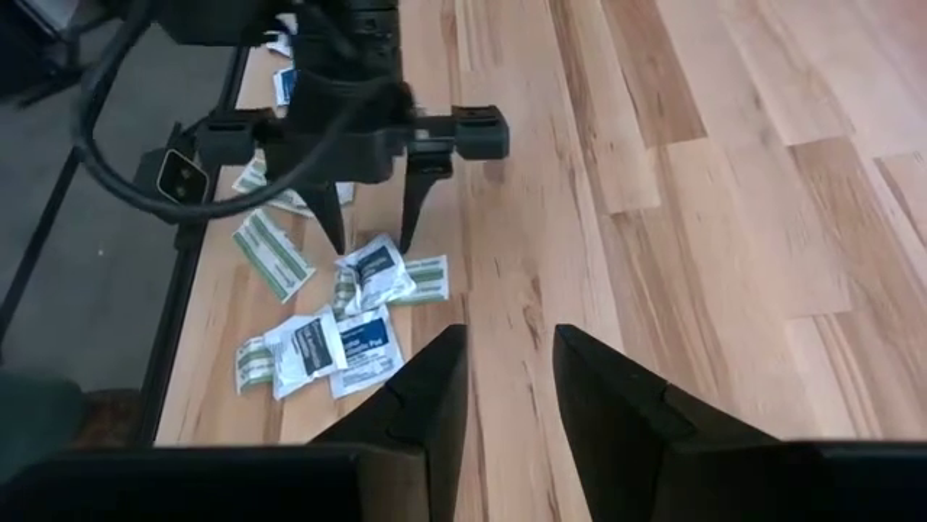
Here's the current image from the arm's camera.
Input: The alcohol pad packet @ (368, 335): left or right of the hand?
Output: Left
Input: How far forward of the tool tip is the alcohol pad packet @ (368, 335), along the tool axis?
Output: About 178 mm
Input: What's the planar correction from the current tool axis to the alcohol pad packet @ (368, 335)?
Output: Left by 80 mm, down by 100 mm
